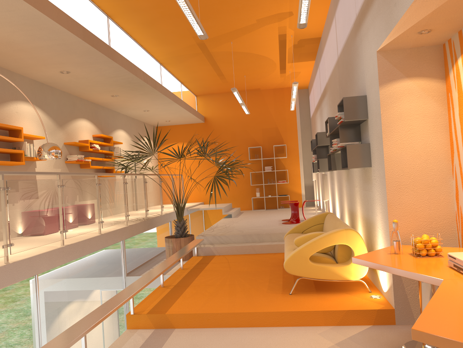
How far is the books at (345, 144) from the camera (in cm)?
464.3
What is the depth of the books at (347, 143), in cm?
465.5
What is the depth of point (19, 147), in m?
6.179
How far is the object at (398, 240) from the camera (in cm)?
336.2
